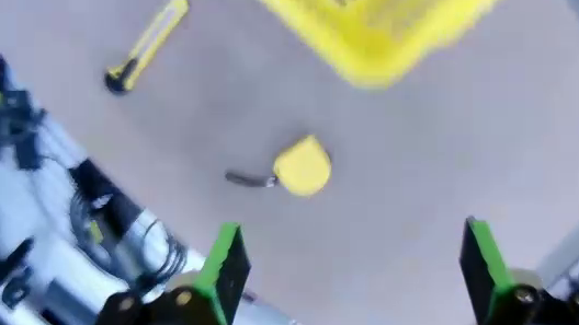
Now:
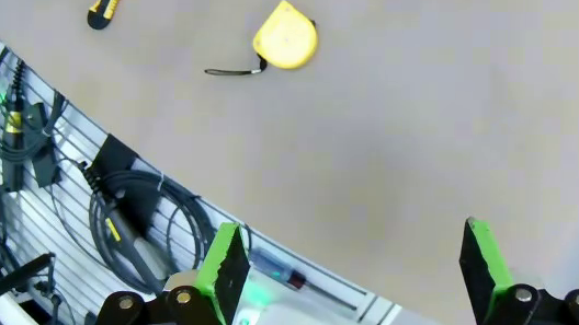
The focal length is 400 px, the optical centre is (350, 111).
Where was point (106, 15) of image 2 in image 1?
[127, 85]
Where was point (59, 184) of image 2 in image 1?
[38, 172]
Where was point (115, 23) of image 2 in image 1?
[136, 94]
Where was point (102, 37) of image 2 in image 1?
[118, 102]
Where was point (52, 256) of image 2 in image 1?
[31, 242]
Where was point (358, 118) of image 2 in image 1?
[342, 236]
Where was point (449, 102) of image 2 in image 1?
[413, 238]
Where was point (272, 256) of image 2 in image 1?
hidden
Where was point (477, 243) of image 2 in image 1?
on the gripper
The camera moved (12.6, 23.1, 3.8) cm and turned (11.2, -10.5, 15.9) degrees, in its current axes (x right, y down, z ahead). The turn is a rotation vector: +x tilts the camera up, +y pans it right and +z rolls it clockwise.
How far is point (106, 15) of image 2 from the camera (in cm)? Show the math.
In image 1: (127, 85)
Lens distortion: too large to triangulate
Depth ≈ 40.5 cm
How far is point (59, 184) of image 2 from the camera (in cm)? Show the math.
In image 1: (38, 172)
Lens distortion: too large to triangulate
Depth ≈ 57.4 cm
